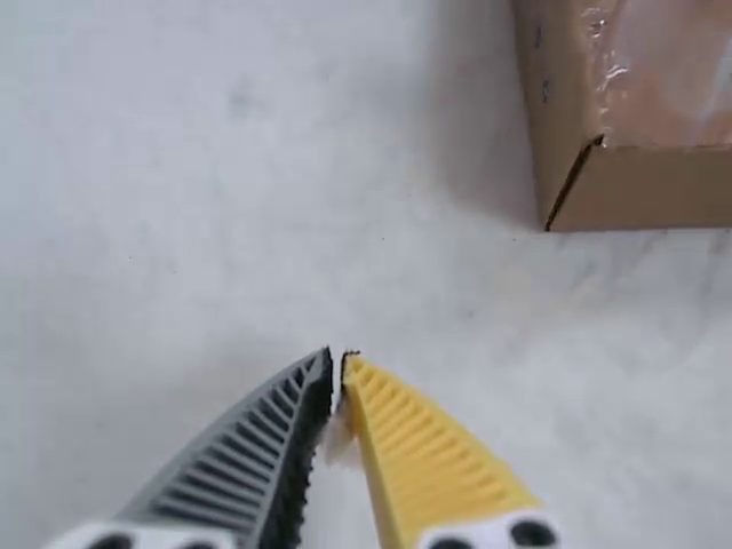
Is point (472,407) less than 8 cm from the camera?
nope
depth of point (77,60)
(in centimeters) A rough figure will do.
I'd estimate 23 cm.
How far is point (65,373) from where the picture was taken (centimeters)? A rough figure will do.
It's 18 cm away.
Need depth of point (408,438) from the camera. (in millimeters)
It's roughly 102 mm from the lens.
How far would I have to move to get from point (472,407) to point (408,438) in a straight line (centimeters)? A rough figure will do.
Just about 6 cm.
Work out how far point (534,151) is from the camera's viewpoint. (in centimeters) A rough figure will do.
The depth is 18 cm.
